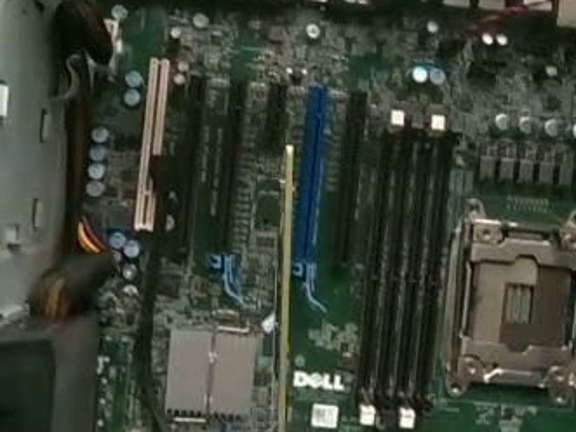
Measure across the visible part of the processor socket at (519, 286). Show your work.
True size ≈ 8.4 cm
Edge pixels: (512, 385), (525, 224)
Size in pixels = sqrt((525 - 512)^2 + (385 - 224)^2) = 162 px
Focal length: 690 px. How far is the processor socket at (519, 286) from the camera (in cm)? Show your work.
Distance from the camera = focal length * true size / size in pixels = 690 * 8.4 / 162 = 35.8 cm
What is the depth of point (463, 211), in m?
0.358
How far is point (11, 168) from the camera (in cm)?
25.6
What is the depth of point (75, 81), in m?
0.310
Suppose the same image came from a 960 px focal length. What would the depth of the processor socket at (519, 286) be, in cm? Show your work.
Distance from the camera = focal length * true size / size in pixels = 960 * 8.4 / 162 = 49.8 cm
